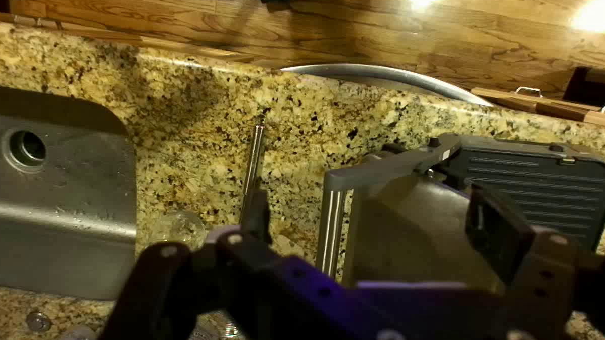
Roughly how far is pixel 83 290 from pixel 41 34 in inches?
19.10

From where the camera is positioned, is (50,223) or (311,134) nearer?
(311,134)

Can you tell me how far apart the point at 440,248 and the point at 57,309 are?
0.735 metres

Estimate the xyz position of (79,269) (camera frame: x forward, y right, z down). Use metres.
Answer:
(0.800, -0.488, 0.219)

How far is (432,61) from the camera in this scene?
1.461 meters

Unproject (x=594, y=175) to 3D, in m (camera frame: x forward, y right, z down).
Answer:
(0.513, 0.403, 0.007)

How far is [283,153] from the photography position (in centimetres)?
60.3

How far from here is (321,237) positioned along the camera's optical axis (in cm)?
33.6

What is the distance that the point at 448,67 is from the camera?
1465 mm

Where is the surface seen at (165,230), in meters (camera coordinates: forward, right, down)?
(0.644, -0.241, 0.106)

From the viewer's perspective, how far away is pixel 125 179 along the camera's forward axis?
891 mm

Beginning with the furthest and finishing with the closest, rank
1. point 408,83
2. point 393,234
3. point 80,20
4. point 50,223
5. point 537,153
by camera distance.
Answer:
point 80,20, point 50,223, point 408,83, point 537,153, point 393,234

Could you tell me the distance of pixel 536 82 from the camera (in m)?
1.464

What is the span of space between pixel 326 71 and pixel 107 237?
2.224 feet

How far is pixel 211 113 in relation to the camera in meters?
0.585

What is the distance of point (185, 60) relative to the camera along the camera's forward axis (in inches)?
22.30

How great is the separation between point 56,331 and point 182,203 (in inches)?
15.79

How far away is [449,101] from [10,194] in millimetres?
1026

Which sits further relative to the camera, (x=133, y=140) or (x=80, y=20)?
(x=80, y=20)

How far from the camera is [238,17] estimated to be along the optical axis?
1.439 meters

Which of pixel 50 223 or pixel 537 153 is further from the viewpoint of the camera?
pixel 50 223

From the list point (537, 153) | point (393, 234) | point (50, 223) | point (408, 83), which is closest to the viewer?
point (393, 234)

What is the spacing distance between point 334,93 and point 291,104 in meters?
0.070
